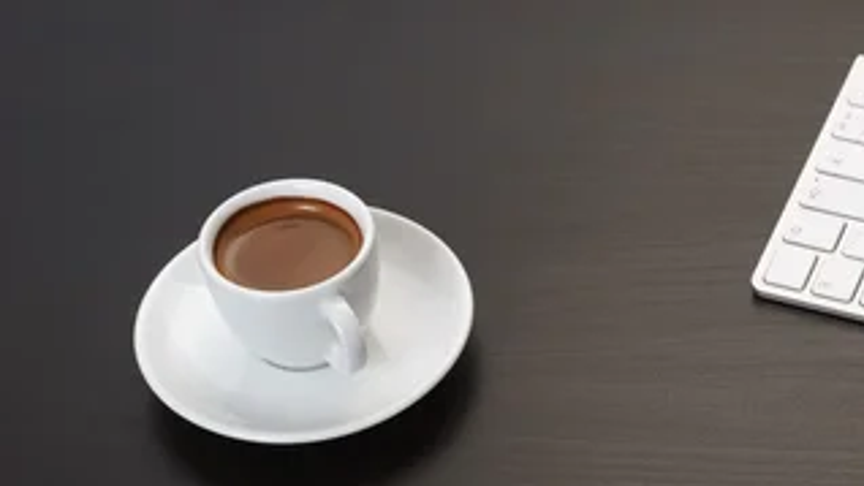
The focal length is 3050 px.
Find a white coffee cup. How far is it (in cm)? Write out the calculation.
Position in the image: (302, 308)
Opposite edges: (248, 188), (340, 370)
Span in pixels = sqrt((340 - 248)**2 + (370 - 188)**2) = 204 px
Physical span ~ 7.1 cm
Distance from the camera = focal length * physical span / span in pixels = 3050 * 7.1 / 204 = 106.2 cm
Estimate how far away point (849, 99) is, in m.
1.174
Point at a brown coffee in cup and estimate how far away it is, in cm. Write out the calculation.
Position in the image: (286, 245)
Opposite edges: (216, 253), (360, 234)
Span in pixels = sqrt((360 - 216)**2 + (253 - 234)**2) = 145 px
Physical span ~ 5.1 cm
Distance from the camera = focal length * physical span / span in pixels = 3050 * 5.1 / 145 = 107.3 cm
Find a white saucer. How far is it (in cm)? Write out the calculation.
Position in the image: (311, 395)
Opposite edges: (142, 376), (474, 316)
Span in pixels = sqrt((474 - 142)**2 + (376 - 316)**2) = 337 px
Physical span ~ 12.0 cm
Distance from the camera = focal length * physical span / span in pixels = 3050 * 12.0 / 337 = 108.6 cm
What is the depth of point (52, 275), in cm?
112.4
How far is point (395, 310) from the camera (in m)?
1.108
